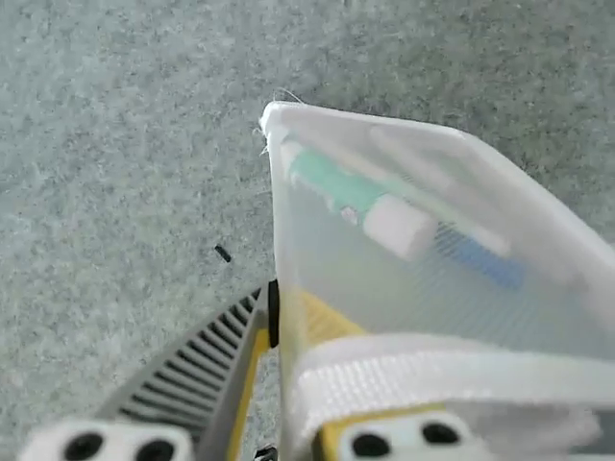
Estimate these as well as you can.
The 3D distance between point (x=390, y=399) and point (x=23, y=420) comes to 29 cm.
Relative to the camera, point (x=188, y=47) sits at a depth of 27 cm.
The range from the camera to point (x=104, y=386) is 27 cm.
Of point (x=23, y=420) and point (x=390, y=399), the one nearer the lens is point (x=390, y=399).
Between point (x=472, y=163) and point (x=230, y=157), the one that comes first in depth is point (x=472, y=163).
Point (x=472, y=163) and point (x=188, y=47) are 18 cm apart.
